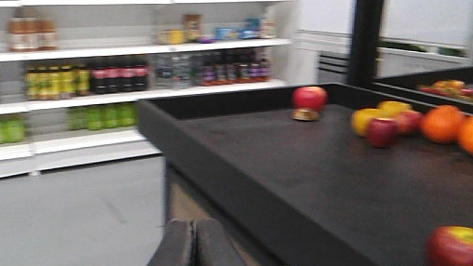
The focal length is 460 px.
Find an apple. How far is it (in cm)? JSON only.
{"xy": [383, 129], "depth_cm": 109.4}
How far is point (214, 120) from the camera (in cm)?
136.6
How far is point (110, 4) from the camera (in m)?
2.767
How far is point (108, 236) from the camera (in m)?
2.086
